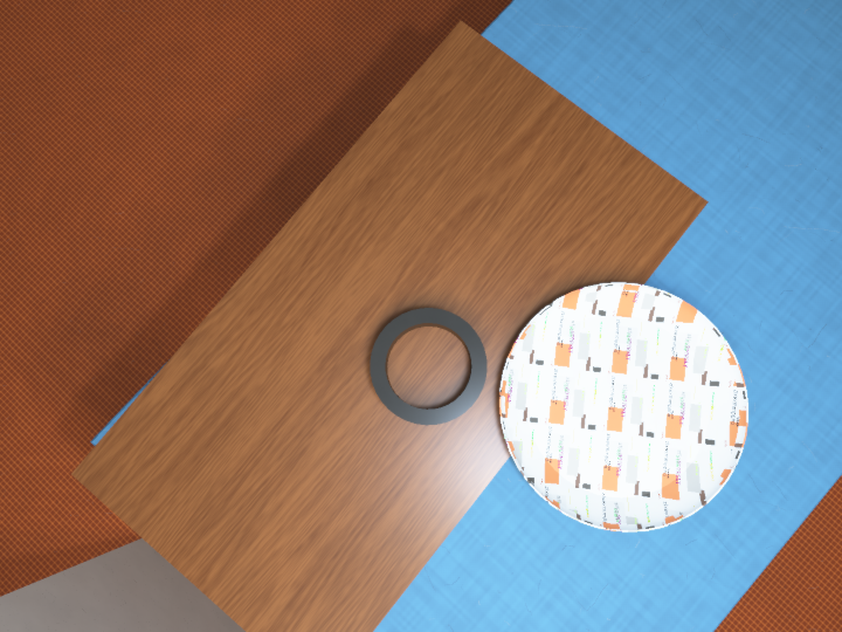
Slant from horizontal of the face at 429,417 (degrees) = 0
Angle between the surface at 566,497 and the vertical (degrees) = 54
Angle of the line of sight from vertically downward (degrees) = 9
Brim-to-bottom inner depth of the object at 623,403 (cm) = 2.0
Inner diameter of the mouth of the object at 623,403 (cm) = 21.2
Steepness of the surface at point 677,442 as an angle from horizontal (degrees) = 0
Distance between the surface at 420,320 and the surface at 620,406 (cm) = 19.5
